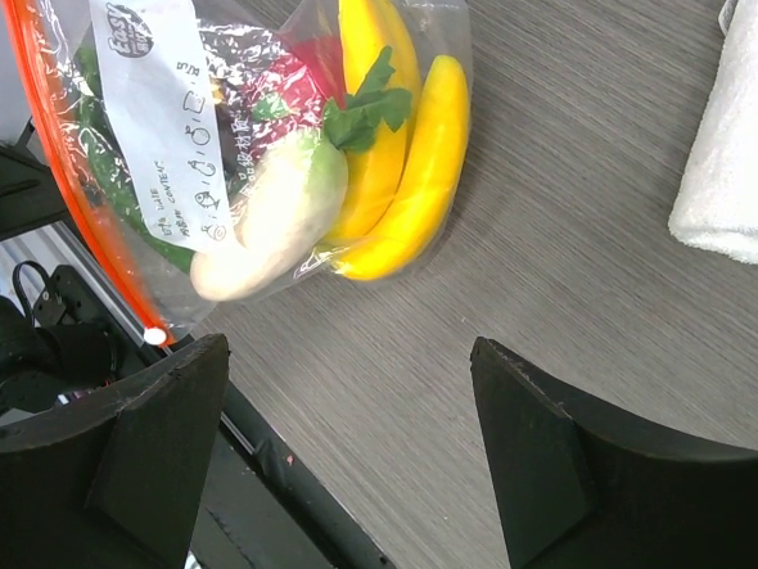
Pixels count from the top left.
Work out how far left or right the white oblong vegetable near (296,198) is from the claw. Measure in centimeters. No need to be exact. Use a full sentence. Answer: To be in line with the white oblong vegetable near (296,198), the fingertips should slide 3cm left.
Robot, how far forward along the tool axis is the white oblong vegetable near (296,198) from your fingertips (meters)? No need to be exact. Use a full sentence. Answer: Only counting the approach direction, the white oblong vegetable near (296,198) is forward of the fingertip plane by 0.13m.
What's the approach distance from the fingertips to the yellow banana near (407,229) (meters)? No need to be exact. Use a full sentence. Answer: Along the gripper's pointing direction, the yellow banana near (407,229) lies ahead of the fingertips by 0.14m.
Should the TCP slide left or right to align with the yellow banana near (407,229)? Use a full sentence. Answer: Compared with the jaws, the yellow banana near (407,229) is off to the right.
